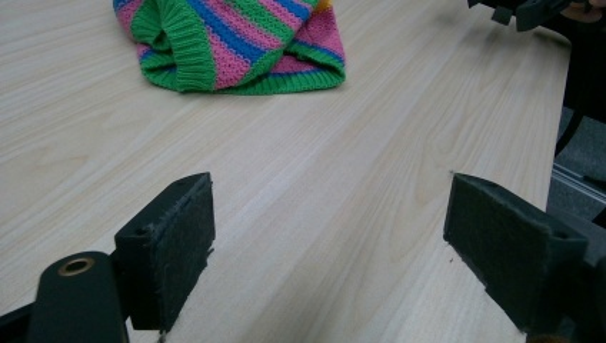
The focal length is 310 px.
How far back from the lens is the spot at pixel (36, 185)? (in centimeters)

About 15.9 cm.

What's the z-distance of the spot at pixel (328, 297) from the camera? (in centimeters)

14.4 cm, roughly.

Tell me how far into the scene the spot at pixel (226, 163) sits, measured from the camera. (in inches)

I'd estimate 7.3 in.

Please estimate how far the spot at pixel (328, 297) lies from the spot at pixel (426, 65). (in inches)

9.2 in

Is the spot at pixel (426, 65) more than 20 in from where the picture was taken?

no

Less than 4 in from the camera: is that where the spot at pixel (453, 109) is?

no

